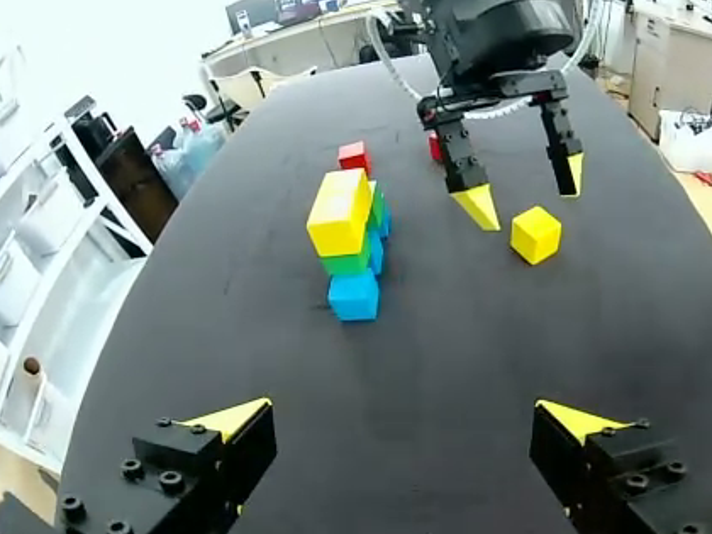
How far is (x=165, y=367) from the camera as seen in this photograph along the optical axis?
1.002ft

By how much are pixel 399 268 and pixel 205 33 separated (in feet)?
10.83

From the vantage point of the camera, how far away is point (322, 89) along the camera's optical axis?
0.69 m

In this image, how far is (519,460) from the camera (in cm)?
17.5

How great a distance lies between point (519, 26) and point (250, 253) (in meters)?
0.33

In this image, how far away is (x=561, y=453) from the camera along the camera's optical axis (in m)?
0.07

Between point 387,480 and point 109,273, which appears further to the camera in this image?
point 109,273

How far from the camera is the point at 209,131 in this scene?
1928mm

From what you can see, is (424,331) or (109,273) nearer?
(424,331)

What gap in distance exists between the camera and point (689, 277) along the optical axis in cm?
20.5

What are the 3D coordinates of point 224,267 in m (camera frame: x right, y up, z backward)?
(-0.145, 0.001, -0.375)

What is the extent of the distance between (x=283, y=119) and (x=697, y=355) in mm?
694

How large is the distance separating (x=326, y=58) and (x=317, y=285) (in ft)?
10.62

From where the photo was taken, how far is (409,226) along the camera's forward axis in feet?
1.10

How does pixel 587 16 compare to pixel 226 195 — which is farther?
pixel 587 16

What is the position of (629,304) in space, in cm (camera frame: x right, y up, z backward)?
(20.8, -2.8, -21.4)

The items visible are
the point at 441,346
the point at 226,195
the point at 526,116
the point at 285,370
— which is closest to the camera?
the point at 441,346

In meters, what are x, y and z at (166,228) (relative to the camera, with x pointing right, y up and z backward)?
(-0.286, 0.059, -0.484)

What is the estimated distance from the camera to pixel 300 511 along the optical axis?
192mm

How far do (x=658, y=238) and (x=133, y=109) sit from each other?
9.173 feet

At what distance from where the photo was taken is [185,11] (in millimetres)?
2210

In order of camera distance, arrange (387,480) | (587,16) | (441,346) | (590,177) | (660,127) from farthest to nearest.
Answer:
(587,16) > (660,127) > (590,177) > (441,346) > (387,480)

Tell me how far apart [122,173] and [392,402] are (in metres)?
1.92
